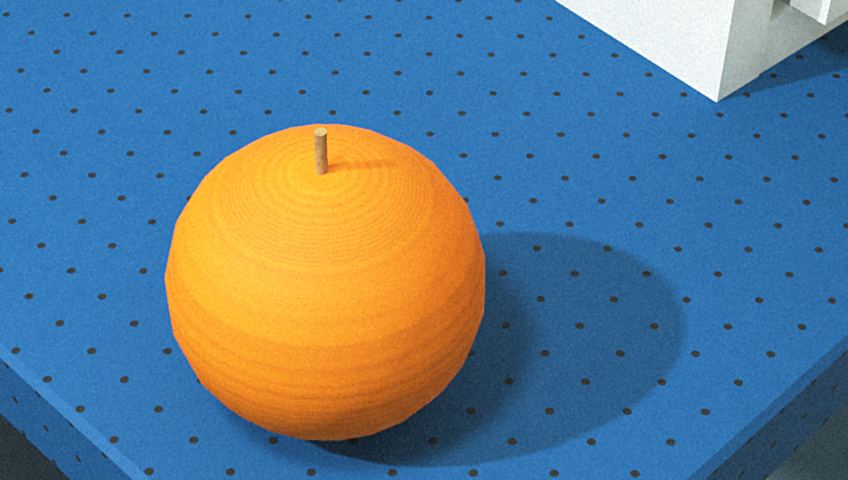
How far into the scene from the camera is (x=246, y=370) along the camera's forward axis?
0.32 m

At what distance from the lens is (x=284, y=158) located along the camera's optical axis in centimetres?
32.5

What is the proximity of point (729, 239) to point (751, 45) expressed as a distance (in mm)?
64

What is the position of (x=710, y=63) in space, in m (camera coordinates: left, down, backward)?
(-0.077, -0.047, -0.432)

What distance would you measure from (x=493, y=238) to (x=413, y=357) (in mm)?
85

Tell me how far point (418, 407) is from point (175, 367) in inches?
2.55

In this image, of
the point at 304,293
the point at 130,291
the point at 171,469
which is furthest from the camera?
the point at 130,291

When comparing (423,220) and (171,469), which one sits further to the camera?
(171,469)

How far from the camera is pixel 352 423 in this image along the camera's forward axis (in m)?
0.33

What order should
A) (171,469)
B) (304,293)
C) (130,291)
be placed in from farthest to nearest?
1. (130,291)
2. (171,469)
3. (304,293)

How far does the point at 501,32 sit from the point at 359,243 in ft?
0.53

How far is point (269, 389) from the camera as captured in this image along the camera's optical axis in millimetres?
318

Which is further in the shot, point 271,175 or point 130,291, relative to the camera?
point 130,291

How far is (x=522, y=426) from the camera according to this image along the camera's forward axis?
355 mm

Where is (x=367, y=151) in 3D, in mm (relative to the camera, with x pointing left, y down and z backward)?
(11, -18, -328)

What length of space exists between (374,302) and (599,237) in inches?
4.06

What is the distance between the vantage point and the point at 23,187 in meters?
0.41

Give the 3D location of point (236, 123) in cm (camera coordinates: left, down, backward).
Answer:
(5.0, -3.1, -42.9)

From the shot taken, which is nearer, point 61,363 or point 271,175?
point 271,175

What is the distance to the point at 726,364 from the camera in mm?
369

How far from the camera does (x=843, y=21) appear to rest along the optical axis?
464 mm

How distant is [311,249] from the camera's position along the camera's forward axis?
31.1cm

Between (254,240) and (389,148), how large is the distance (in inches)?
1.46
